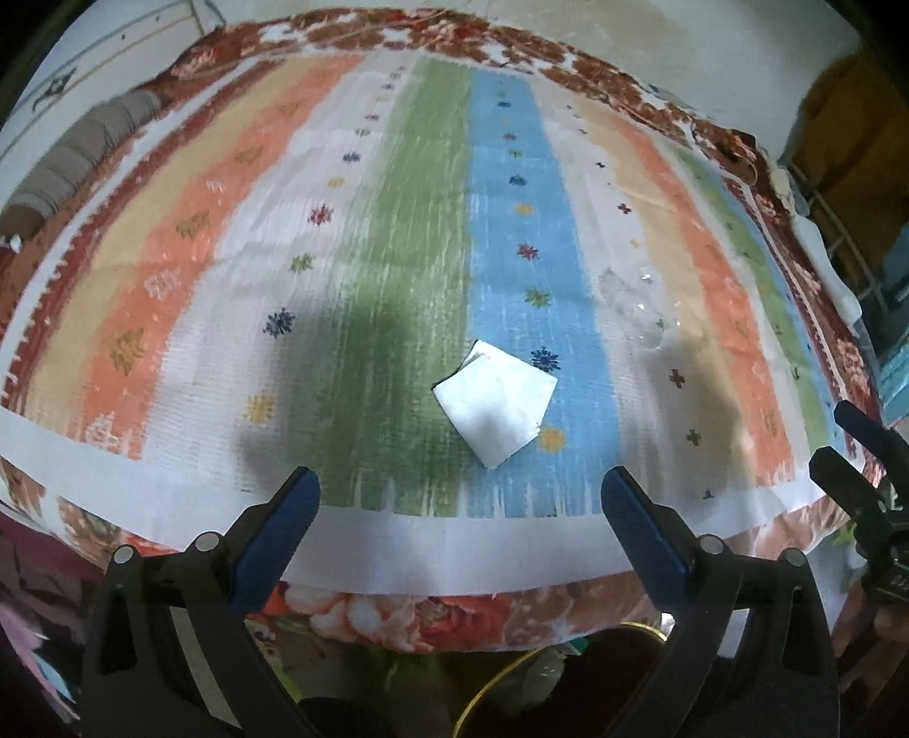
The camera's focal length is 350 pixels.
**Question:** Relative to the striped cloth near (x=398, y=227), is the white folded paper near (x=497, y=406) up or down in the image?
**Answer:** Down.

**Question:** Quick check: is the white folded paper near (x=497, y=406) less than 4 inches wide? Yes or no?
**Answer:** Yes.

